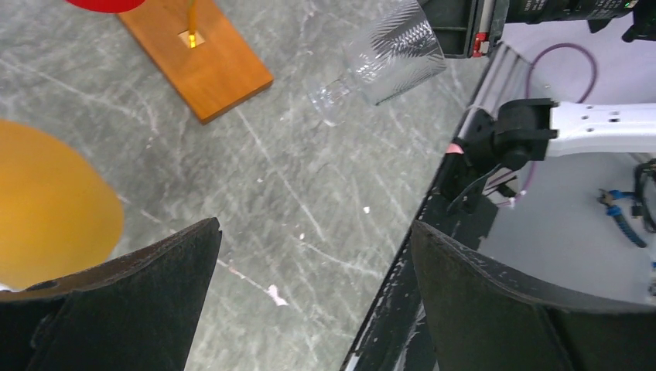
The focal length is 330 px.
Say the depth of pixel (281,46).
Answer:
0.517 m
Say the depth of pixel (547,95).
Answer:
0.705 m
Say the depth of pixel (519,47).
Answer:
0.691 m
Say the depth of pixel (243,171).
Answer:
0.450 m
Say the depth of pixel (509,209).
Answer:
0.584 m
